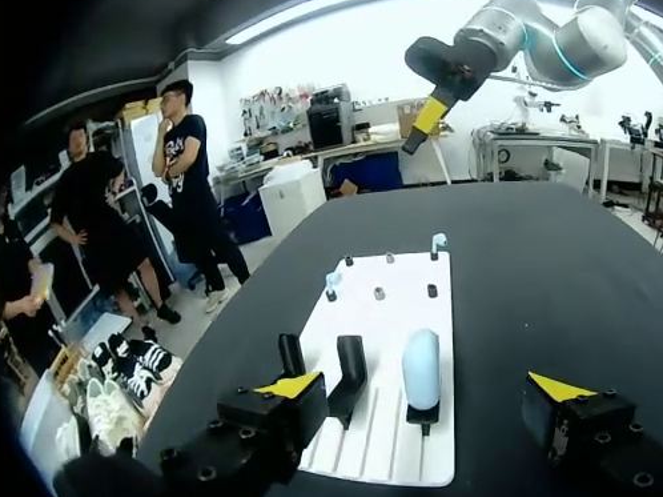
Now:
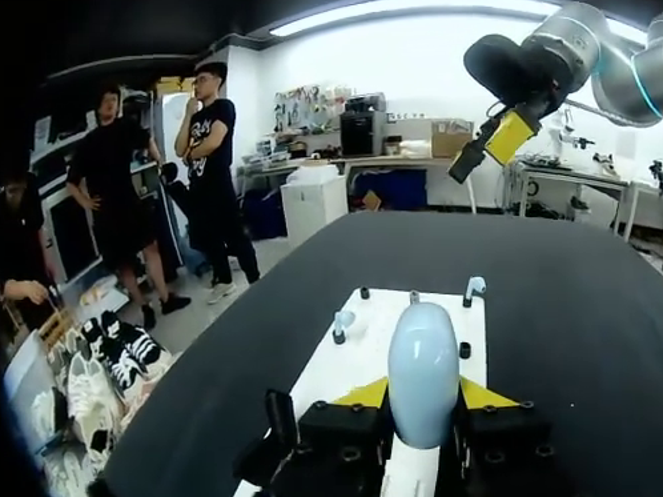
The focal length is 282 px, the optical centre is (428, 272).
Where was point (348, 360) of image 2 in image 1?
[340, 311]
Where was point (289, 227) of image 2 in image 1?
[272, 225]
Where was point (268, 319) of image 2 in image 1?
[270, 296]
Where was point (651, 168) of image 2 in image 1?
[620, 124]
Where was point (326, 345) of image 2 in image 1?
[322, 304]
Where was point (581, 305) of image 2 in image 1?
[536, 248]
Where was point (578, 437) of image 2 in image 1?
[533, 349]
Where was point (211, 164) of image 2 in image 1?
[189, 179]
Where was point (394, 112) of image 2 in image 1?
[359, 100]
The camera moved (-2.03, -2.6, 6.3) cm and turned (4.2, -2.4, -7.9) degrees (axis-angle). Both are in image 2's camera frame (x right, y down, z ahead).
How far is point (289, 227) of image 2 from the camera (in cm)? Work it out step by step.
In image 1: (272, 225)
Lens distortion: too large to triangulate
Depth by eye ~ 220.1 cm
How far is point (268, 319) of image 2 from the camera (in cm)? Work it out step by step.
In image 1: (270, 296)
Lens distortion: too large to triangulate
Depth by eye ~ 30.1 cm
